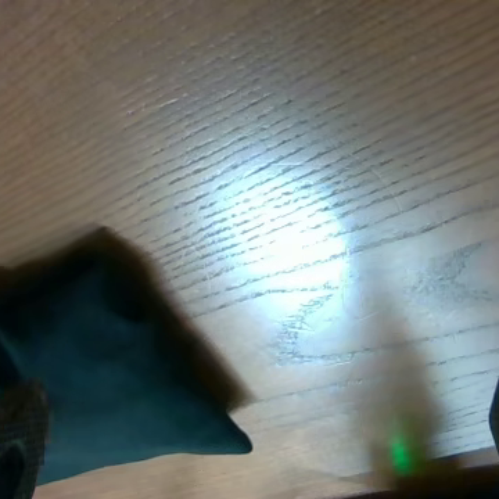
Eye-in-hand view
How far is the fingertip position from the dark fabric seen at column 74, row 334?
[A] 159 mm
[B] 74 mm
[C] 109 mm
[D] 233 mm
A
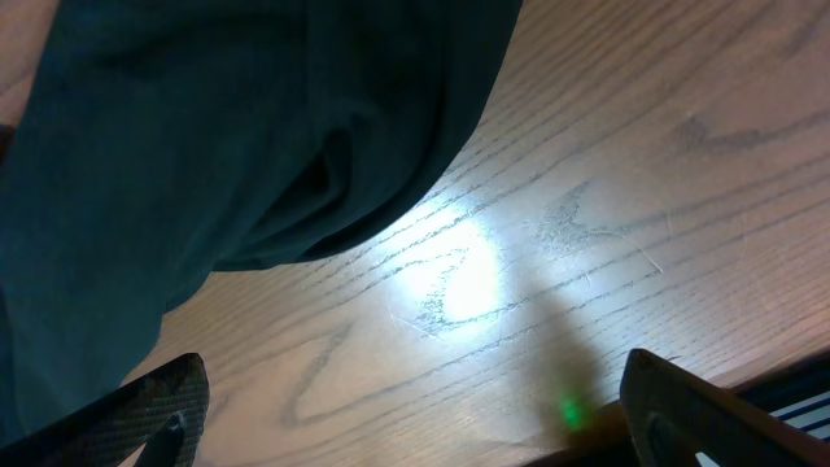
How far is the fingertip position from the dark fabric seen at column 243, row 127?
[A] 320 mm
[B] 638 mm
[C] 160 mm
C
